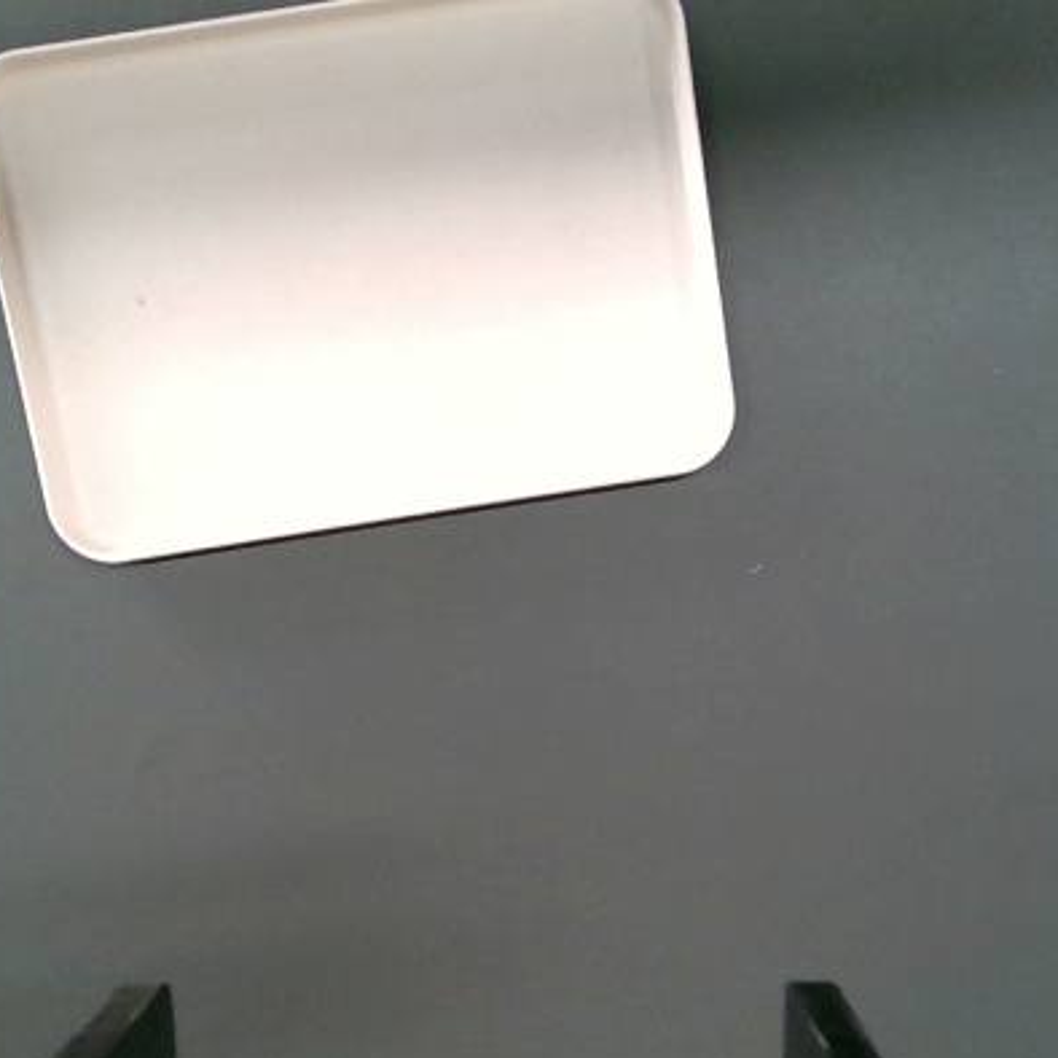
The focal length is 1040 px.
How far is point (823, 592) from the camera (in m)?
0.58
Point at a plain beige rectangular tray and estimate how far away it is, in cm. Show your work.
Position in the image: (350, 261)
Opposite edges: (8, 315), (706, 208)
Span in pixels = sqrt((706 - 8)^2 + (315 - 208)^2) = 706 px
Actual span: about 37.4 cm
Distance = focal length * actual span / span in pixels = 1040 * 37.4 / 706 = 55.1 cm
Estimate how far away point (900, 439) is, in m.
0.57
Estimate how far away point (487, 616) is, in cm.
57.9
